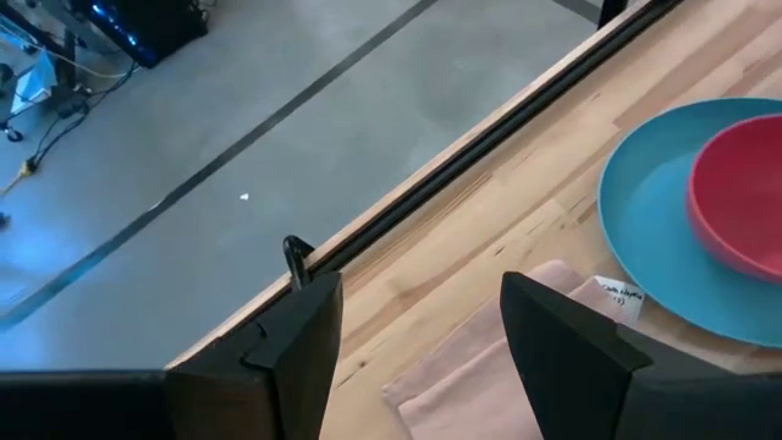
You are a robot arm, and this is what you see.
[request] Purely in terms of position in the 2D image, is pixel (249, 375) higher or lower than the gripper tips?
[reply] Lower.
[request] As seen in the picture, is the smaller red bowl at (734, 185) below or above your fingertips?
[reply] Above.
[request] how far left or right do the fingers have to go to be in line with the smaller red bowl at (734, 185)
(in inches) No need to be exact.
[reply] Right 12 inches.
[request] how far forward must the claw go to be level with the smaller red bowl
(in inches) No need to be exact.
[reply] 11 inches.
